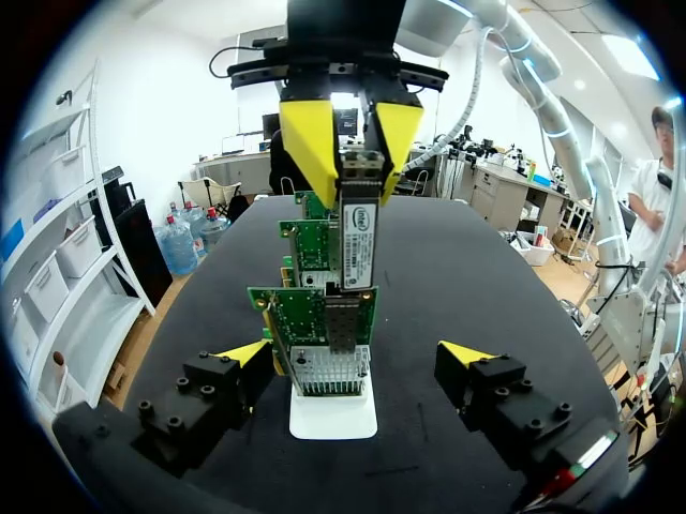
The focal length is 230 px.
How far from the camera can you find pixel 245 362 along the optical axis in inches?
2.86

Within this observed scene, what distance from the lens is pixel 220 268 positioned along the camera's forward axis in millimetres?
357

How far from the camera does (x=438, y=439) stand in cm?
15.1

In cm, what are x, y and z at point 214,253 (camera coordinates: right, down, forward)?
(-28.2, -1.8, 39.7)

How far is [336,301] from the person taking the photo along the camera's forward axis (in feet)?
0.324

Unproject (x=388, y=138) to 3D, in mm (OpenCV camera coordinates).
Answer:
(18, -62, 100)

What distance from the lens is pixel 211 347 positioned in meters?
0.224

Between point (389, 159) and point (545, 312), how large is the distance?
0.390m

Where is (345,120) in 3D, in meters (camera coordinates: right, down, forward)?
(-0.095, -1.698, 2.323)

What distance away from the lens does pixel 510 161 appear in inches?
88.01

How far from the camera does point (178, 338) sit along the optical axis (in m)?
0.222

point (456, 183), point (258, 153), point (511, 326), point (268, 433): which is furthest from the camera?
point (456, 183)

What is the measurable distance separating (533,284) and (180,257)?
201.8 cm

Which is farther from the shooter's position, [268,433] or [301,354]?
[268,433]

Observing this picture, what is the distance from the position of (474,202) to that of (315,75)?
224.0cm

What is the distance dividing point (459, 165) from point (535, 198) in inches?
37.16

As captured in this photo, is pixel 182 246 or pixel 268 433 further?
pixel 182 246

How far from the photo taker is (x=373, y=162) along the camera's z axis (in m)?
0.081

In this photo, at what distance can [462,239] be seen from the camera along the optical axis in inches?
18.59

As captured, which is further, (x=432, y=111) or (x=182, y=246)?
(x=432, y=111)

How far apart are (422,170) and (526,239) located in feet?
4.155

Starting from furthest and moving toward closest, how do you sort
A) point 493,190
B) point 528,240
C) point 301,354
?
point 528,240 > point 493,190 > point 301,354

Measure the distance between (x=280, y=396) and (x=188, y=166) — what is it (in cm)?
275.8
